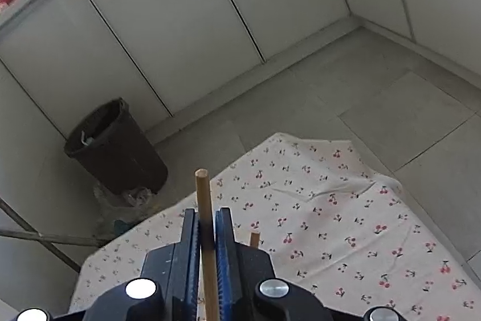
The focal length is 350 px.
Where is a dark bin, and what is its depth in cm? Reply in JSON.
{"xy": [107, 142], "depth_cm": 102.4}
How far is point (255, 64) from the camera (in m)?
1.306
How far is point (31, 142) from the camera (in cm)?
107.5
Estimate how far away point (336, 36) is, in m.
1.303
